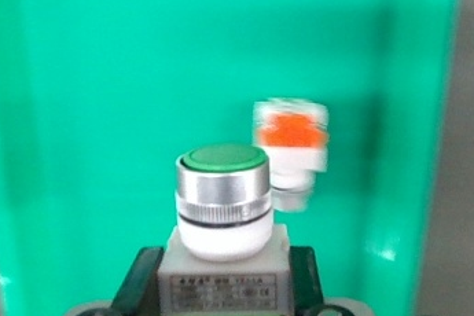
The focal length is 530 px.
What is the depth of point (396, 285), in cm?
33.9
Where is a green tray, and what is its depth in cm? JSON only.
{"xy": [127, 18], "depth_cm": 30.8}
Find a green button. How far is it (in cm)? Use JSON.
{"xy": [219, 158], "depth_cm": 15.8}
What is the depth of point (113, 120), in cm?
32.9
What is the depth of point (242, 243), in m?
0.150
